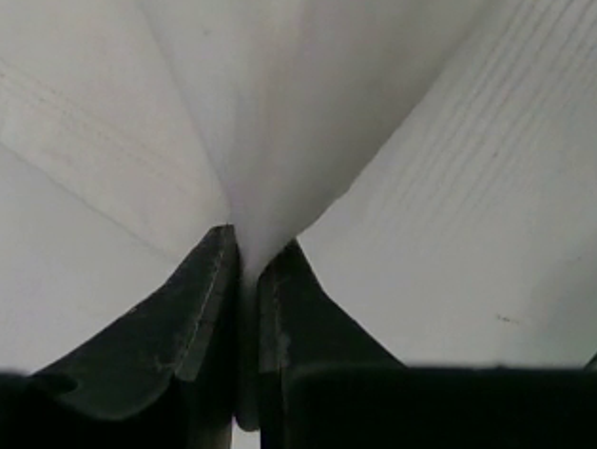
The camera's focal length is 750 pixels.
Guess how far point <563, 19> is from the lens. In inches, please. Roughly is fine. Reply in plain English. The camera is separated from point <563, 19> by 8 inches.
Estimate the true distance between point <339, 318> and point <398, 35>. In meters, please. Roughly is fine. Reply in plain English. Measured in 3D, the distance from point <339, 318> to point <398, 35> is 0.14 meters.
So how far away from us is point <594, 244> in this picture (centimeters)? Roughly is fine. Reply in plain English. From the viewpoint of this photo, point <594, 244> is 24 centimeters away.
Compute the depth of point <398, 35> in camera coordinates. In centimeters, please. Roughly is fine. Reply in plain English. In camera coordinates, point <398, 35> has a depth of 22 centimeters.
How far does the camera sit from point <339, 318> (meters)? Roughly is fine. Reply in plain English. Point <339, 318> lies at roughly 0.10 meters from the camera.
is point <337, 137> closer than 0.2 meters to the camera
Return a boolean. False
